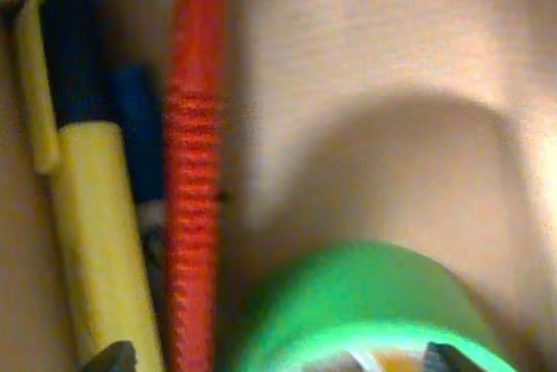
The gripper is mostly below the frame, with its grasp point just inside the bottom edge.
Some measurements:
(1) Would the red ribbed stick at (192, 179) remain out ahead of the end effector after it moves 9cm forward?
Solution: no
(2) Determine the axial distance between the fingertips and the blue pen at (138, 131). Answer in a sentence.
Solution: The remaining forward travel before the fingers are even with the blue pen at (138, 131) is 6.0cm.
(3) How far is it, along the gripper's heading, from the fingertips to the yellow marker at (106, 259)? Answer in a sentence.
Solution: To be level with the yellow marker at (106, 259), the gripper must still advance 3.3cm.
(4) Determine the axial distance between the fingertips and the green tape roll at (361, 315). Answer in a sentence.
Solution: In the gripper's forward direction, the gap from the tips to the green tape roll at (361, 315) measures 2.8cm.
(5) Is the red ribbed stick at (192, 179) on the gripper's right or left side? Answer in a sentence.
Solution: For alignment with the red ribbed stick at (192, 179), the direction of travel is left.
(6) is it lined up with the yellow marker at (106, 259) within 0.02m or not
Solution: no
